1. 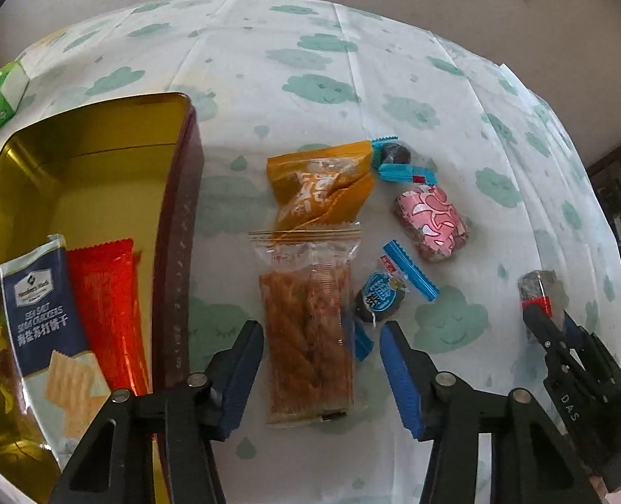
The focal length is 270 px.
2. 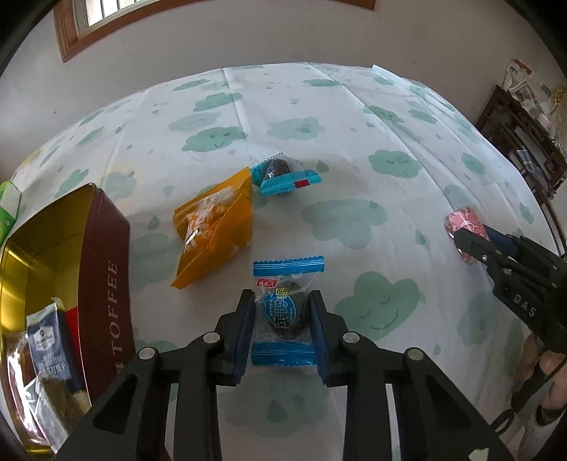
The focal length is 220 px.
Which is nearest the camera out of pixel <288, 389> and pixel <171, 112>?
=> pixel <288, 389>
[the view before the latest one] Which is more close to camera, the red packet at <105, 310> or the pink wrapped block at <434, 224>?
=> red packet
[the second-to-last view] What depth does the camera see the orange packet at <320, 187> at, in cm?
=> 13.9
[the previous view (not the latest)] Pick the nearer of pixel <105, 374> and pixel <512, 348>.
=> pixel <105, 374>
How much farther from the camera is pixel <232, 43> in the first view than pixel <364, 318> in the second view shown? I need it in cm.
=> 9.3
